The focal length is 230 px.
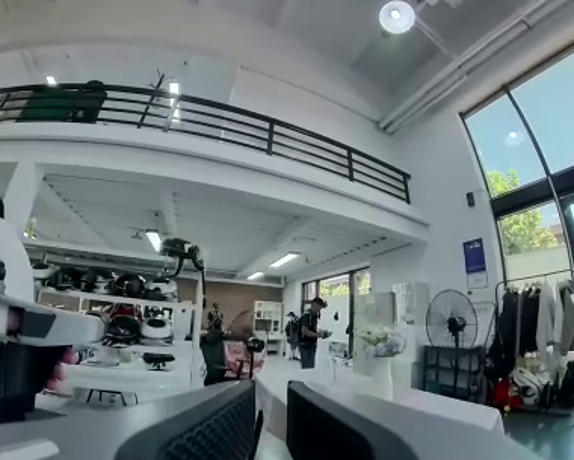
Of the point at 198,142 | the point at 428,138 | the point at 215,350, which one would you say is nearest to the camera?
the point at 198,142

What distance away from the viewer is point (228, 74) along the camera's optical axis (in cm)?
346.6

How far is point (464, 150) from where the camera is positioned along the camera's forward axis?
3.041m

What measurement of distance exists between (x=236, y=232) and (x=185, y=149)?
2.174 metres

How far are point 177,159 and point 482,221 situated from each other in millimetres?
3816

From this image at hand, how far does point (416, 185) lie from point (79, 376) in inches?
212.71

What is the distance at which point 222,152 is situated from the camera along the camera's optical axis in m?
2.270

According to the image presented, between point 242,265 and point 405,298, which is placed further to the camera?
point 242,265

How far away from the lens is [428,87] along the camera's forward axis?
126.69 inches

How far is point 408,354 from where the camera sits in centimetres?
260.3

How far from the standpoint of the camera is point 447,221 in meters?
3.100

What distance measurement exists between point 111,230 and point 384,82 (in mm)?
6283

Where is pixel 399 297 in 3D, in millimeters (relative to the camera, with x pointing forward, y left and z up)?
(3259, -1786, -1010)

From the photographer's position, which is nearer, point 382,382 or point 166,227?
point 382,382

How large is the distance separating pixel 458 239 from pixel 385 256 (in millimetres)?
1431

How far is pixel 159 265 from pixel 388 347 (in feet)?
7.524

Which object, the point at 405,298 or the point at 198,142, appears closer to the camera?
the point at 198,142

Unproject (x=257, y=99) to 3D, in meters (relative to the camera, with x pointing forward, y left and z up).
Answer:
(3.378, 0.440, 2.042)

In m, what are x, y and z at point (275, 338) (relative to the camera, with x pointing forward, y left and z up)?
(6.076, 0.324, -3.121)

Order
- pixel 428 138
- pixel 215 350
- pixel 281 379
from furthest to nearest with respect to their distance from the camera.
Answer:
pixel 428 138 > pixel 215 350 > pixel 281 379

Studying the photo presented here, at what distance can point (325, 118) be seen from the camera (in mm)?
3782

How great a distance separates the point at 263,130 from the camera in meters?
2.945

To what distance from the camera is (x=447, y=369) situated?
234.0 centimetres
